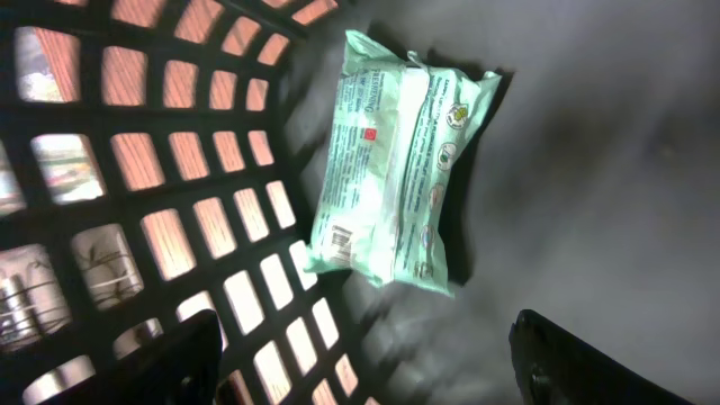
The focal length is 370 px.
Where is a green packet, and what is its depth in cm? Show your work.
Position in the image: (411, 106)
Edges: (379, 285), (422, 63)
Apparent size = √((422 − 379)² + (285 − 63)²) = 226 px
True size ≈ 10.7 cm
Depth = focal length × true size / apparent size = 370 × 10.7 / 226 = 17.5 cm
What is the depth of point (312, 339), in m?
0.188
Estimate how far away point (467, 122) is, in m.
0.160
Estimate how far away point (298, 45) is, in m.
0.189
